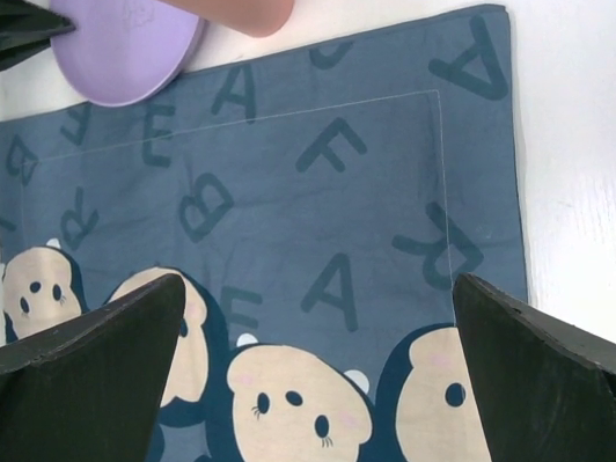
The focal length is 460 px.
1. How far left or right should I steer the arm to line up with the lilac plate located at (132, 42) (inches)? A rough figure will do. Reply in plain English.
Roughly 7 inches to the left for the lilac plate located at (132, 42).
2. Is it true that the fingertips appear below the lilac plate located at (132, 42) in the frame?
Yes.
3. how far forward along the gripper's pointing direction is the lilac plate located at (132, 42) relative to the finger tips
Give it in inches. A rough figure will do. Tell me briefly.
Around 14 inches to go.
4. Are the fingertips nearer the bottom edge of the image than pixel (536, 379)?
No.
